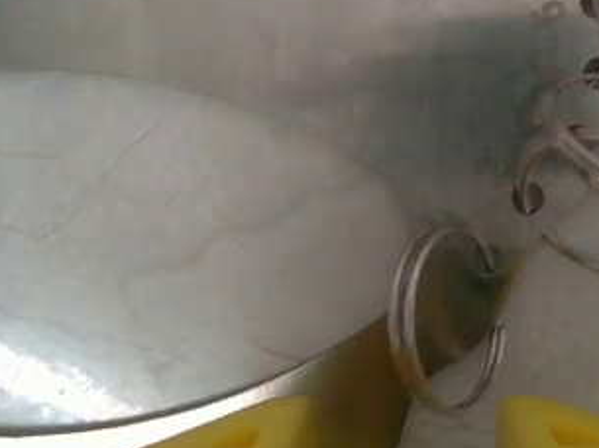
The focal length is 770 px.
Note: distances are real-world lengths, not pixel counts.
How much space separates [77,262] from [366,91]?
47mm

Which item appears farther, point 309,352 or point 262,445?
point 309,352

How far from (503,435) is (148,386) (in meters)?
0.05

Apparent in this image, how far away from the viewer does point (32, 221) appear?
113 mm

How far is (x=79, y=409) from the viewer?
4.58 inches

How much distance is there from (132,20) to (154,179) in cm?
2.2

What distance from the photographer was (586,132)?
97 mm

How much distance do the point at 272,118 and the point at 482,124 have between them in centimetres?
2.8

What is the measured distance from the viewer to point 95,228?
11.2 cm

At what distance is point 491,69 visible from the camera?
0.320 feet

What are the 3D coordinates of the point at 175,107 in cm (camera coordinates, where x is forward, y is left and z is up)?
(10.7, 1.7, 1.6)

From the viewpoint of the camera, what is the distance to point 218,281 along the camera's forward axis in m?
0.11

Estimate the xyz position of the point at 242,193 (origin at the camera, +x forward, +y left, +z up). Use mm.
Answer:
(107, 8, 4)

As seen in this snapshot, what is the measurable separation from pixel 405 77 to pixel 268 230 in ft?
0.09

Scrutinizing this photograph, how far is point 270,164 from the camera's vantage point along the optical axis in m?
0.11

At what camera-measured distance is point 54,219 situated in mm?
113

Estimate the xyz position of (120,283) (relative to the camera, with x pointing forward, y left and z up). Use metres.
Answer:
(0.112, 0.024, -0.008)

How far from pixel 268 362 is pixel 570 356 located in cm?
4.1

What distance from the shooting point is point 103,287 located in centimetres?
11.3

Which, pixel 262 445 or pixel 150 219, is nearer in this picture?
pixel 262 445

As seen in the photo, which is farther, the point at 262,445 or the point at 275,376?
the point at 275,376
